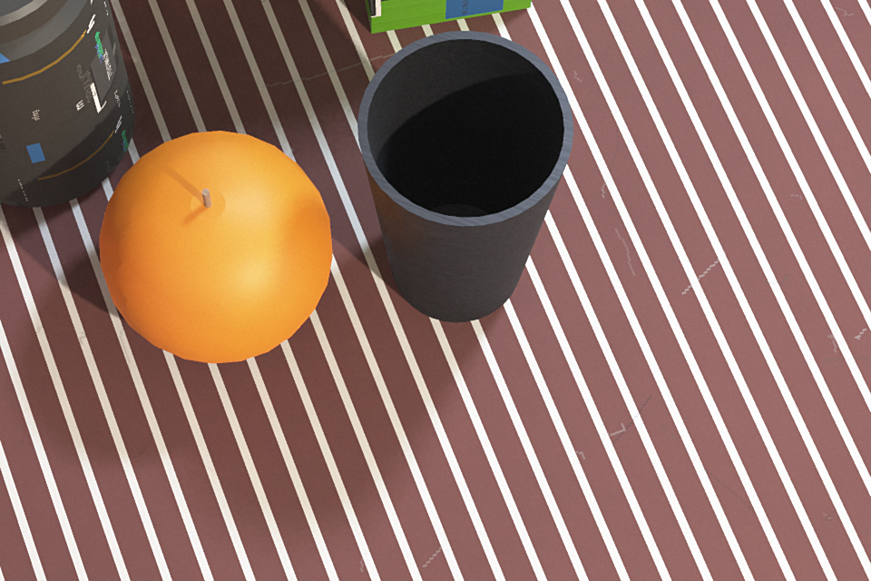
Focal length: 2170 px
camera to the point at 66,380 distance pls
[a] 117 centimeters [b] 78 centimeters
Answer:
[b]
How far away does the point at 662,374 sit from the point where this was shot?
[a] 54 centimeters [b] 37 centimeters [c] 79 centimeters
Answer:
[c]
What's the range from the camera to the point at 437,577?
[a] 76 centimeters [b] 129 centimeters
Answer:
[a]
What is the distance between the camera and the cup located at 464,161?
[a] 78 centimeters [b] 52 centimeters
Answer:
[a]
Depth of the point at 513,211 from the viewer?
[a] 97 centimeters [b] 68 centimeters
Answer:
[b]
